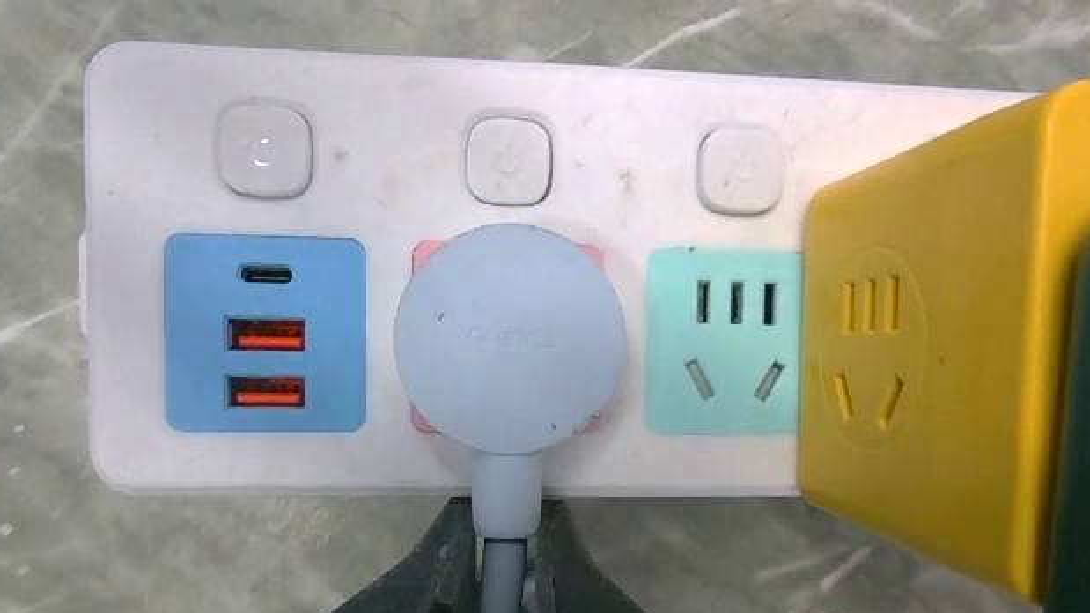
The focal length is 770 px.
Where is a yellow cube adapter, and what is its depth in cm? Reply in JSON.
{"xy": [946, 236], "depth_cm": 9.8}
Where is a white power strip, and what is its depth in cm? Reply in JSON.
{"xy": [381, 154], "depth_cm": 12.9}
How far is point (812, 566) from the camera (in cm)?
19.2
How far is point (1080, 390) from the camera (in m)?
0.079
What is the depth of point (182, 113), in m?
0.125
